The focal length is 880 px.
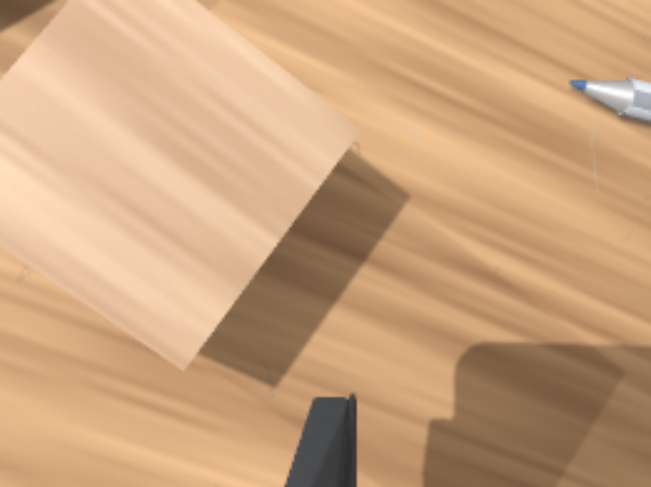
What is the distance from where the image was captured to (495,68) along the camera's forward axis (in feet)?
0.683

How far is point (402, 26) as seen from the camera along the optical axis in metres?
0.204

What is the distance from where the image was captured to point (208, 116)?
0.146 m

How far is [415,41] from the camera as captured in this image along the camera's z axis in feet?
0.672

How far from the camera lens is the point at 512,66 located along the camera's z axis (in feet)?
0.686

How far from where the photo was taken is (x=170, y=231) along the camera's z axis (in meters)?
0.145
